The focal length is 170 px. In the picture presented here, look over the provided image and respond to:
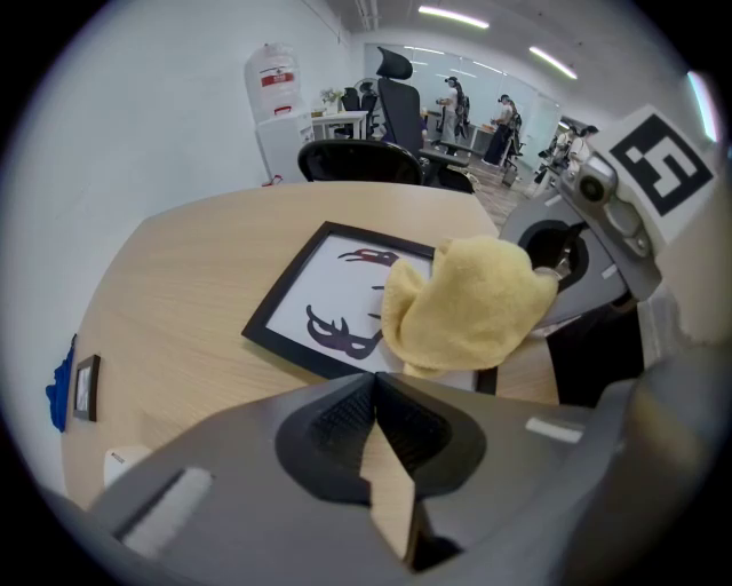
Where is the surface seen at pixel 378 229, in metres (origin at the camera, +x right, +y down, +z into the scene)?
(0.013, -0.081, 0.210)

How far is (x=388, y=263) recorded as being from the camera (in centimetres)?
17.1

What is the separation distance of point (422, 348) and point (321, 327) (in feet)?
0.253

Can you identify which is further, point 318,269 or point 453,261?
point 318,269

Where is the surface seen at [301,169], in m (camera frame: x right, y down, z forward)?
(-0.245, -0.460, 0.540)

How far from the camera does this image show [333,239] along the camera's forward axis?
0.615 feet

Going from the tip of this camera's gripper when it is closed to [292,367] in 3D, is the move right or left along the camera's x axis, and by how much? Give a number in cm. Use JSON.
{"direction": "left", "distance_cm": 6.7}

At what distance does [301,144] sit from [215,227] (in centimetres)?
104.7

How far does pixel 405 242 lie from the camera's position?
0.184m

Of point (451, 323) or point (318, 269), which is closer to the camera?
point (451, 323)

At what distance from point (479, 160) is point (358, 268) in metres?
4.599

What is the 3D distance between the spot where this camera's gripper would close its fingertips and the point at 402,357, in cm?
1.9

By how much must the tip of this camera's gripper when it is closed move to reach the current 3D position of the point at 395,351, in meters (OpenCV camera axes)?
(0.011, -0.012, 0.007)

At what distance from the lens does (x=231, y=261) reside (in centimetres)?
18.3

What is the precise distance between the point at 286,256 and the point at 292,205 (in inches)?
4.64

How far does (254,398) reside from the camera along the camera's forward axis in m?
0.108

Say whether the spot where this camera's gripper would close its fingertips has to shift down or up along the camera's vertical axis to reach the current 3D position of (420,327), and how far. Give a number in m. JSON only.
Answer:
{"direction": "up", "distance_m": 0.032}

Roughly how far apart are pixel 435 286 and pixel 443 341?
0.032m

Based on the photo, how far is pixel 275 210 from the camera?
0.240 meters

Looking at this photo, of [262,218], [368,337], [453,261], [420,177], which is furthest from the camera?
[420,177]

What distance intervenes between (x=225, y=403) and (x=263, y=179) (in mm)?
1345

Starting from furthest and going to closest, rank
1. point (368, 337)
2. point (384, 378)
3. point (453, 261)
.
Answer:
point (368, 337) > point (384, 378) > point (453, 261)

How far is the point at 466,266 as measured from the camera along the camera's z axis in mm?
80

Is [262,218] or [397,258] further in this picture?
[262,218]

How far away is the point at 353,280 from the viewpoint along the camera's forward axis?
159 mm

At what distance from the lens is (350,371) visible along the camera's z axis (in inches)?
4.51

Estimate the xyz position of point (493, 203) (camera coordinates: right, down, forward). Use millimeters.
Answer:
(1564, -1124, 1727)
